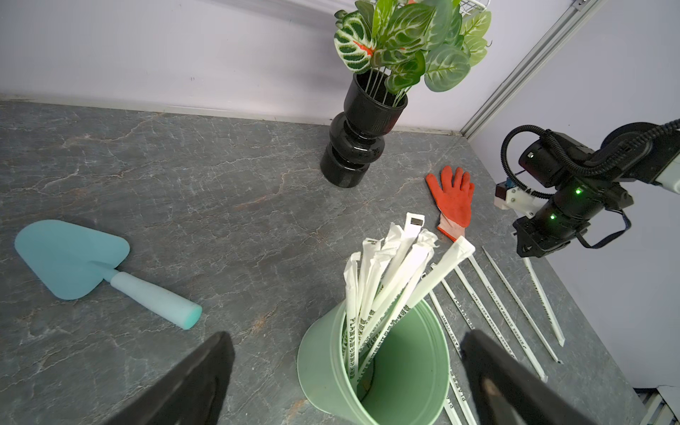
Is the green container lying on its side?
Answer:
No, it's upright.
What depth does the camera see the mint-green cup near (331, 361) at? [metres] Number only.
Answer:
0.196
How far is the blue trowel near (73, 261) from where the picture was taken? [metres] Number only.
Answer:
0.269
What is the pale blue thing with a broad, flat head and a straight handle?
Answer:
It looks like a toy-like trowel or small spade.
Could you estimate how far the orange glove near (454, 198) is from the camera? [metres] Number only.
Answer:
0.567
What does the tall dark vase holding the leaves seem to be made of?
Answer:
It seems to be made of glossy black ceramic or plastic.
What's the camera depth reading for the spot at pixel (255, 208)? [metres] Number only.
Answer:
0.389
